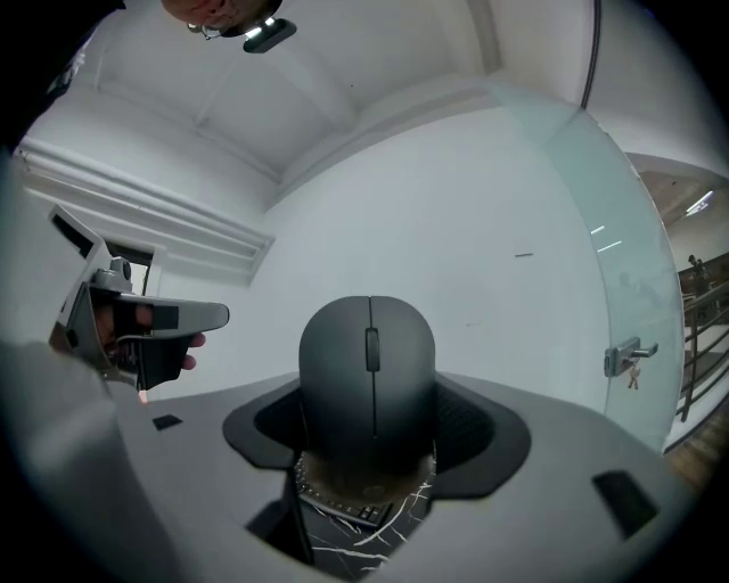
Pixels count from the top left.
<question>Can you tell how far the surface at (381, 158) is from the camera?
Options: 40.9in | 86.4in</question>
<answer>40.9in</answer>
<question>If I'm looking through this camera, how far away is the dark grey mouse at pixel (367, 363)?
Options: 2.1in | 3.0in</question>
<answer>3.0in</answer>
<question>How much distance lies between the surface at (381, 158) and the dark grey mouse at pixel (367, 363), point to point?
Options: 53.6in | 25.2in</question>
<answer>53.6in</answer>
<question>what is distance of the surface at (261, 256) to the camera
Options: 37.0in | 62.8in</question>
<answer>62.8in</answer>
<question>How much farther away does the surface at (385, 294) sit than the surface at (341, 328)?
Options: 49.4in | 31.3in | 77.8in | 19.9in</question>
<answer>31.3in</answer>
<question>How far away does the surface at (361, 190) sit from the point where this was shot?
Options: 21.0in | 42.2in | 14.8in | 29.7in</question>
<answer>42.2in</answer>
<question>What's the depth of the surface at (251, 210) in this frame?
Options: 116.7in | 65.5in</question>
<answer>65.5in</answer>
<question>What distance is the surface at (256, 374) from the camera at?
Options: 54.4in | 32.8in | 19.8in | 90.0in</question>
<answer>54.4in</answer>
